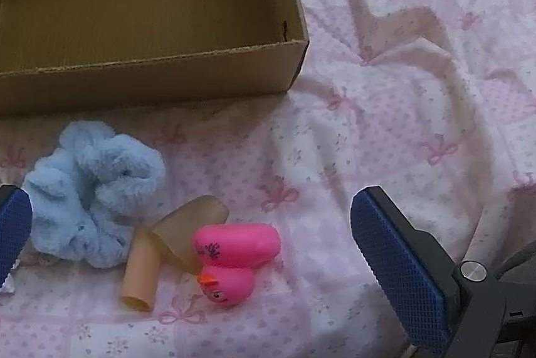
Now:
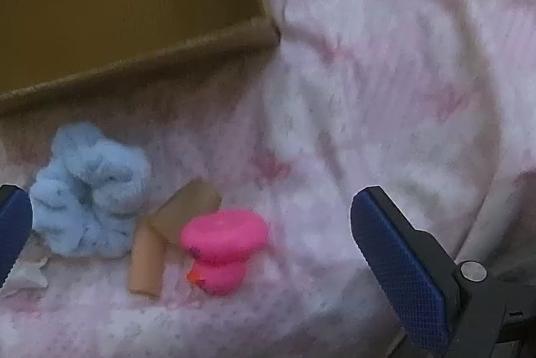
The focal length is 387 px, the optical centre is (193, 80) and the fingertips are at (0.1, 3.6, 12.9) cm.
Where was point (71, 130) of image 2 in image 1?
[85, 125]
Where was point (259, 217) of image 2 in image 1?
[273, 228]
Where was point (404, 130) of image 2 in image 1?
[399, 170]
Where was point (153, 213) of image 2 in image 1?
[152, 225]
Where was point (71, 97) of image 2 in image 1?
[75, 109]
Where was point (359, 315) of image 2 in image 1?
[360, 341]
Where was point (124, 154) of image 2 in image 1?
[144, 150]
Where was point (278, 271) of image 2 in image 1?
[287, 286]
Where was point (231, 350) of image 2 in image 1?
out of view
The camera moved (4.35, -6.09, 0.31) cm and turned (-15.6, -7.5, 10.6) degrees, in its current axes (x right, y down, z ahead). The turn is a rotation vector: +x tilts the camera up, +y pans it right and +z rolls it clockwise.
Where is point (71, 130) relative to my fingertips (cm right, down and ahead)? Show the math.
In image 1: (85, 125)
Lens distortion: small
Corrected for the turn = (85, 125) rotated by (15.6, 7.5, -10.6) degrees = (138, 34)
Shift in y = 34 - 130 = -96 px
Pixels from centre = 34 - 80 = -46 px
Depth = (focal length * move down - pixels from centre * move ahead) / shift = (387 * (-6.09) - (-46) * 0.31) / (-96) = (-2356.83 - (-14.26)) / (-96) = -2342.57 / (-96) = 24.4 cm
Right of the camera: about -8.0 cm
Down from the camera: about 3.3 cm
From the fingertips = (right, down, depth) - fingertips = (-8.0, 3.3, 24.4) - (0.1, 3.6, 12.9) = (-8.1, -0.3, 11.5) cm
Between the fingers? no
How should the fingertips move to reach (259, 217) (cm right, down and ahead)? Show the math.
In image 1: (273, 228)
Lens distortion: large, but it has little effect on this depth
Corrected for the turn = (273, 228) rotated by (15.6, 7.5, -10.6) degrees = (337, 99)
Shift in y = 99 - 217 = -118 px
Pixels from centre = 99 - 80 = 19 px
Depth = (focal length * move down - pixels from centre * move ahead) / shift = (387 * (-6.09) - 19 * 0.31) / (-118) = (-2356.83 - 5.89) / (-118) = -2362.72 / (-118) = 20.0 cm
Right of the camera: about 3.6 cm
Down from the camera: about 7.5 cm
From the fingertips = (right, down, depth) - fingertips = (3.6, 7.5, 20.0) - (0.1, 3.6, 12.9) = (3.5, 3.9, 7.1) cm
Between the fingers? no
